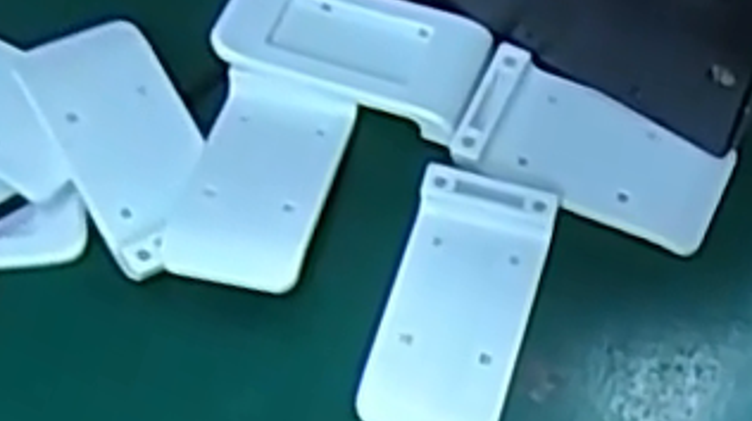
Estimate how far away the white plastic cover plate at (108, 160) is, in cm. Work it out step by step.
Opposite edges: (46, 42), (161, 270)
Physical span: about 5.3 cm
Span in the image = sqrt((161 - 46)^2 + (270 - 42)^2) = 255 px
Focal length: about 1330 px
Depth = focal length * physical span / span in the image = 1330 * 5.3 / 255 = 27.6 cm
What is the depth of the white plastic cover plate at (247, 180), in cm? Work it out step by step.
Opposite edges: (291, 81), (216, 283)
Physical span: about 4.4 cm
Span in the image = sqrt((291 - 216)^2 + (283 - 81)^2) = 215 px
Depth = focal length * physical span / span in the image = 1330 * 4.4 / 215 = 27.2 cm
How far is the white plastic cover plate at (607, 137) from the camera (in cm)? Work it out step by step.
Opposite edges: (472, 96), (718, 207)
Physical span: about 5.6 cm
Span in the image = sqrt((718 - 472)^2 + (207 - 96)^2) = 270 px
Depth = focal length * physical span / span in the image = 1330 * 5.6 / 270 = 27.6 cm
